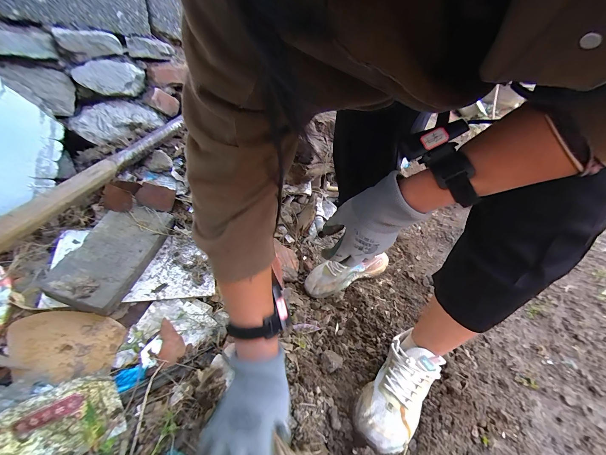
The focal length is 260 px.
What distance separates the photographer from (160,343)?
1.641 ft

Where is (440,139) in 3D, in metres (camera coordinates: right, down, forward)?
(0.162, -0.104, 0.309)

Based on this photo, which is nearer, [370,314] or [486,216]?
[486,216]

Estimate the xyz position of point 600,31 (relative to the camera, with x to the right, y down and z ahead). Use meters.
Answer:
(0.141, -0.093, 0.124)

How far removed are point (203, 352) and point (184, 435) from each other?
0.146m

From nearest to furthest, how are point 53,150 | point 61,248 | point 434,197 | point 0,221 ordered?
point 434,197, point 0,221, point 61,248, point 53,150

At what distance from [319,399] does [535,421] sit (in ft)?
1.429

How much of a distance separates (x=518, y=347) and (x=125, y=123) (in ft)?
3.845

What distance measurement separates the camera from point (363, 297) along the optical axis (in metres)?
0.688

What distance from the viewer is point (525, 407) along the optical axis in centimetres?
53.3

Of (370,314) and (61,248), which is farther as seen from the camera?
(370,314)

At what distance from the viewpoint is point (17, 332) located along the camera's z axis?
0.423m

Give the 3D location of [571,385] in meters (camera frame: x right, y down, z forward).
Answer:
(0.601, 0.354, 0.585)

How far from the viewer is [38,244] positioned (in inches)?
19.33

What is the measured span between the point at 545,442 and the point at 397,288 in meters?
0.386

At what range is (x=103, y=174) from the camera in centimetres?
56.8

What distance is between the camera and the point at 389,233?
1.161 ft

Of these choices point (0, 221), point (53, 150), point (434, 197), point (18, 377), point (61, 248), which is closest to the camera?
point (434, 197)

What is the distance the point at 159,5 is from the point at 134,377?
940 mm

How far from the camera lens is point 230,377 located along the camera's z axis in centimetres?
47.3

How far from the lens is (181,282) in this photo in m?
0.574

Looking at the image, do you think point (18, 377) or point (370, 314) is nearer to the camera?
point (18, 377)

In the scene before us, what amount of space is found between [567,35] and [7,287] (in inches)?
29.47
